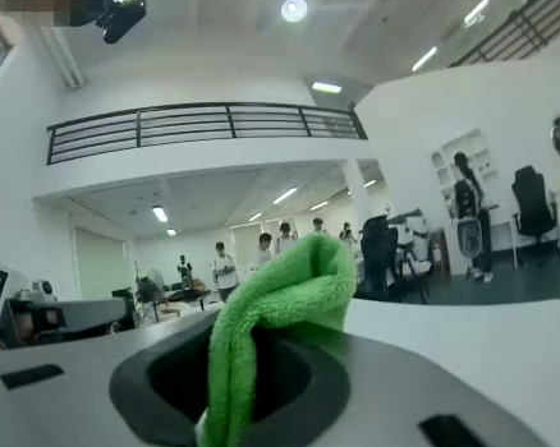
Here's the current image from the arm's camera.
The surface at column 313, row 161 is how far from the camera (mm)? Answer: Depth: 3106 millimetres.
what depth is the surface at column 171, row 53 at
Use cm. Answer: The depth is 247.9 centimetres.
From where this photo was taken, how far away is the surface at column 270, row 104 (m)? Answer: About 3.102 metres from the camera.
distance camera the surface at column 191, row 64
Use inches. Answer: About 105.7 inches.
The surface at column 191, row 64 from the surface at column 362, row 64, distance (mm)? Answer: Around 4868 millimetres.
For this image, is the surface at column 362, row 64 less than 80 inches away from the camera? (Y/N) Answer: N
